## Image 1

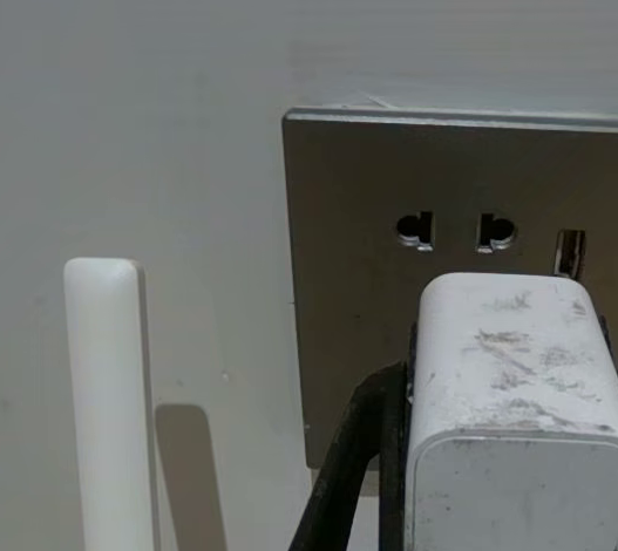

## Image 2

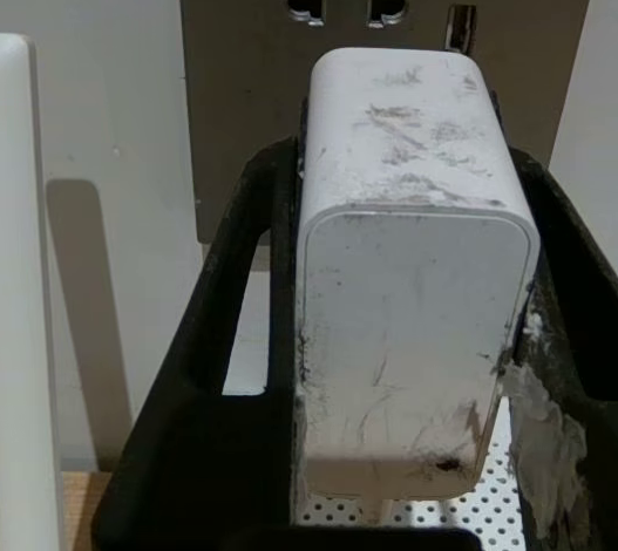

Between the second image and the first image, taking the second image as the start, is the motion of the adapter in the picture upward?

no

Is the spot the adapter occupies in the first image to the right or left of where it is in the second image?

right

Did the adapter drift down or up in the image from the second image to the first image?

down

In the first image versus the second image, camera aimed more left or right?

left

